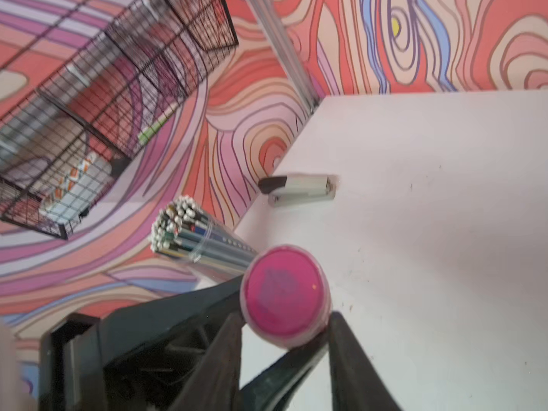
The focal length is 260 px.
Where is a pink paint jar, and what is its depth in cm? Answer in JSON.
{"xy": [284, 290], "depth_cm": 9.6}
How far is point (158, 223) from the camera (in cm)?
36.6
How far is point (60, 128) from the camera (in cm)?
39.7
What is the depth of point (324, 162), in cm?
55.7
